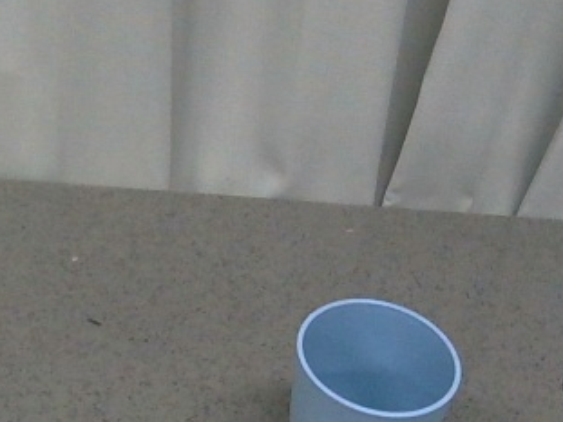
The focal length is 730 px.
the surface at x=413, y=285 camera range = 58.8 centimeters
the surface at x=96, y=0 camera range = 55.9 centimeters
the surface at x=51, y=421 camera range = 42.2 centimeters
the surface at x=210, y=28 camera range = 58.7 centimeters
